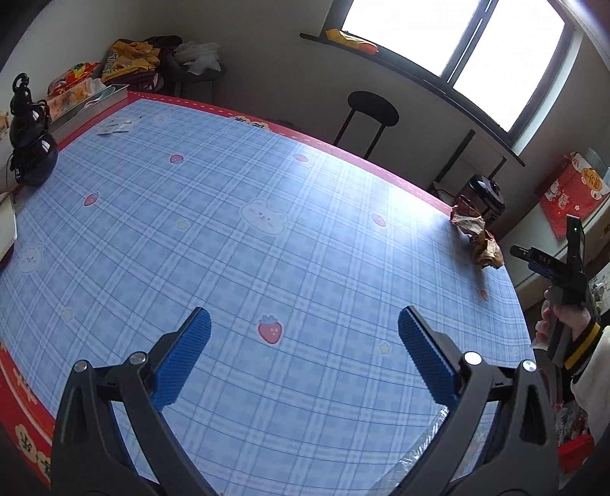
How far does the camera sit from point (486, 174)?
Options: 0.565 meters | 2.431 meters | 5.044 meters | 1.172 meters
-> 1.172 meters
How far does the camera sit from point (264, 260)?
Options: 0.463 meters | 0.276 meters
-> 0.276 meters
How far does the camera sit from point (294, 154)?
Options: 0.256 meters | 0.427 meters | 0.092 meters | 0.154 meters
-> 0.427 meters
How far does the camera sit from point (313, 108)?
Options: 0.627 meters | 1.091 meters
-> 1.091 meters
